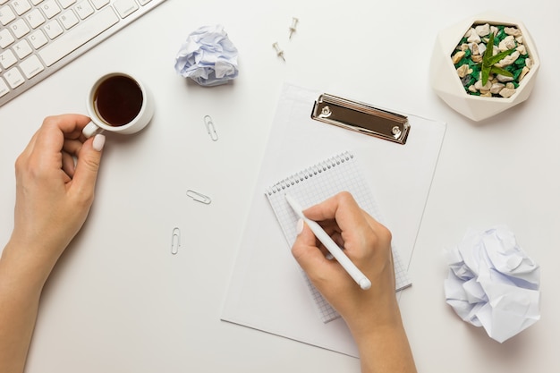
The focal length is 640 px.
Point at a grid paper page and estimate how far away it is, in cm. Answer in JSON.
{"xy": [320, 191], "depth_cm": 66.4}
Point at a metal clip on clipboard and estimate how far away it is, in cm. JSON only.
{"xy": [361, 118], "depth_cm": 66.1}
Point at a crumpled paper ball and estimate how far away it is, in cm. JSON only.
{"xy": [493, 283], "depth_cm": 62.1}
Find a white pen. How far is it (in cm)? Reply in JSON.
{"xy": [331, 246], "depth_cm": 60.5}
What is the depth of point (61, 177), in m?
0.643
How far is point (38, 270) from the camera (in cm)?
64.3
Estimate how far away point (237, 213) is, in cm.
66.2
